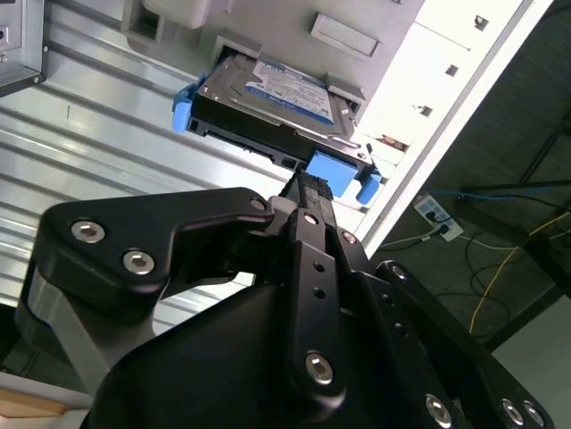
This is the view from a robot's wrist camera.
> Is the spot at (379, 308) nearer to the point the photo was taken from than the spot at (565, 240)? Write 1 for yes and 0 for no.
1
> how far apart the spot at (62, 69) and the spot at (565, 240)
(Unit: centimeters) Leave out the unit.
170.1
> Work out how far the spot at (62, 69) is from the camera's viewpoint. (Unit: centimeters) Leave out the unit.
32.0
> How far is the spot at (442, 337) from me, looking through this camera, in centimeters? Leave out the unit.
10.2
> How far away does the spot at (389, 362) sit from the point where this was shot, in centimeters? Leave out the unit.
7.7
> distance the spot at (533, 287) and the spot at (389, 362)
(Unit: centimeters) Leave out the unit.
185.2
